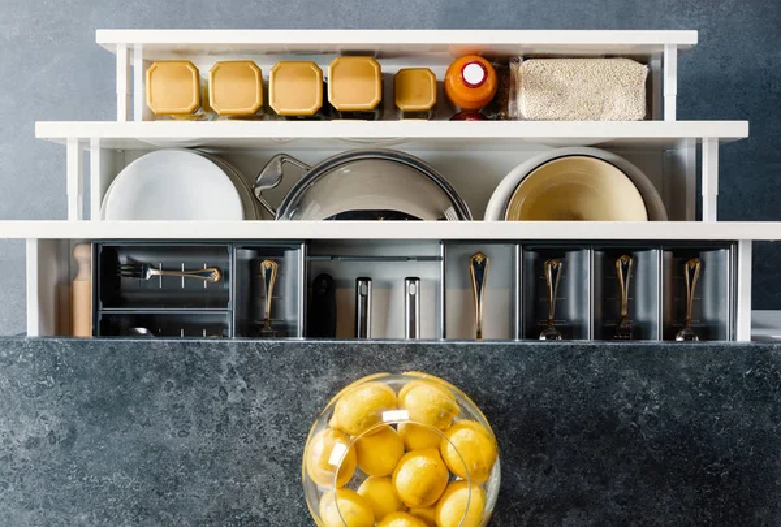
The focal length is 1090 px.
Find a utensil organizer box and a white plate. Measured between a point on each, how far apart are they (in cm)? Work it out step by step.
Utensil organizer box: pixel (438, 288), depth ≈ 179.4 cm
White plate: pixel (574, 151), depth ≈ 171.5 cm
Offset across the image ≈ 30.2 cm
Depth offset = 179.4 − 171.5 = 7.9 cm
Total distance = √(offset across the image² + depth offset²) = √(30.2² + 7.9²) = 31.2 cm
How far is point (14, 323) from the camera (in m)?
1.930
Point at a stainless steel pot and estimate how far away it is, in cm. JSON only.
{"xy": [362, 190], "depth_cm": 171.8}
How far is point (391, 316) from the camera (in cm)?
180.3
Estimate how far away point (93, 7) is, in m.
1.918
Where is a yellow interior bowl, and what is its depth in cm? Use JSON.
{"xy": [577, 193], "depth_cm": 172.7}
